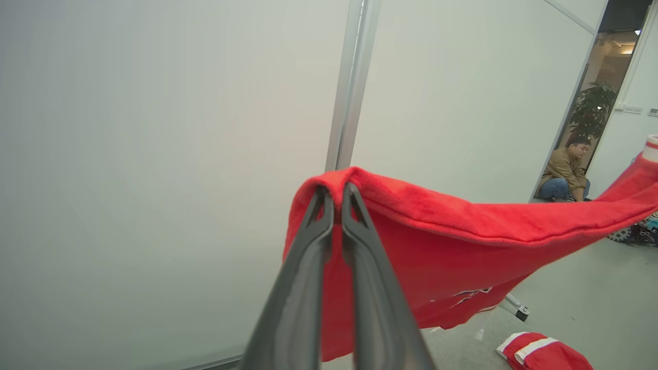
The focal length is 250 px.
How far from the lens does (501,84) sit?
0.60 m

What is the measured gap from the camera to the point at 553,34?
60.8cm

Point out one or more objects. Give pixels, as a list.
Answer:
- person (565, 171)
- garment (462, 241)
- plant (596, 105)

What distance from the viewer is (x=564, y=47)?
0.65m

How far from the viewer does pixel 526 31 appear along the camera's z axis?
1.852ft

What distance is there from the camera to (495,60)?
22.35 inches

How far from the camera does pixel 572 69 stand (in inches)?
27.73

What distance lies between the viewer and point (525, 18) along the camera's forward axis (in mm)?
554

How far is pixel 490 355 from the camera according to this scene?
49.3 centimetres
